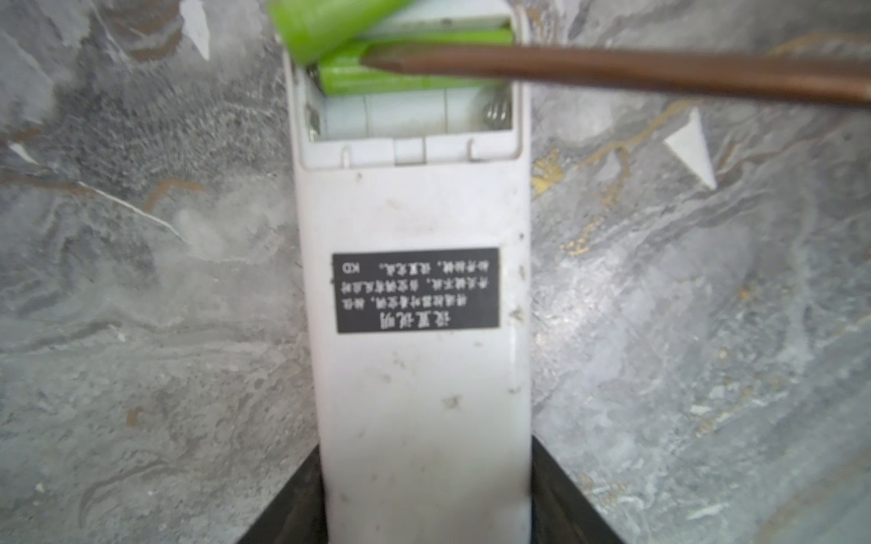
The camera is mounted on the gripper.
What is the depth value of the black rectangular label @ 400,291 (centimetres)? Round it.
7 centimetres.

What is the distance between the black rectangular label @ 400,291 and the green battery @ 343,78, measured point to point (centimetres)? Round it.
4 centimetres.

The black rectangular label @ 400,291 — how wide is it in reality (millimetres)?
16 millimetres.

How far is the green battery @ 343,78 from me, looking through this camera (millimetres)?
66 millimetres.

